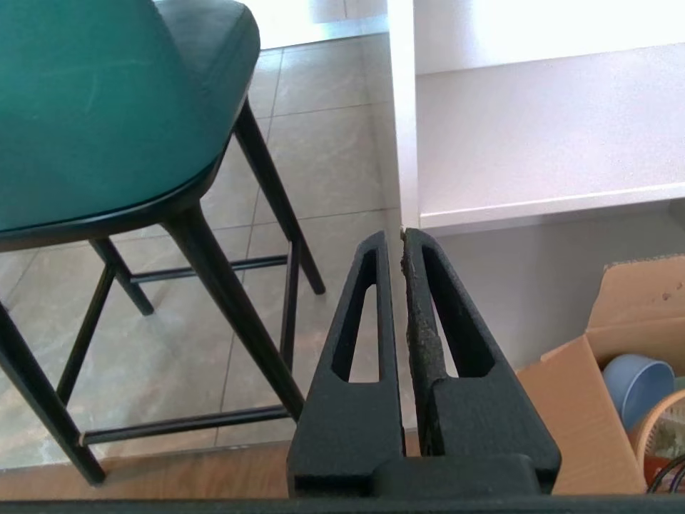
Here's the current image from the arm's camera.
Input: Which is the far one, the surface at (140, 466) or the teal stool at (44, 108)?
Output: surface at (140, 466)
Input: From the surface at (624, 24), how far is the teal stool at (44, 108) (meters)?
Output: 0.722
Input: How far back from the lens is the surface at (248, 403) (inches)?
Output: 33.8
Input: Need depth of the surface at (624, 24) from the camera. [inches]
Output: 25.0
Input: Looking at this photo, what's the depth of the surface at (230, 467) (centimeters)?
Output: 77.9
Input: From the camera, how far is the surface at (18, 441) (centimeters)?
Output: 87.5
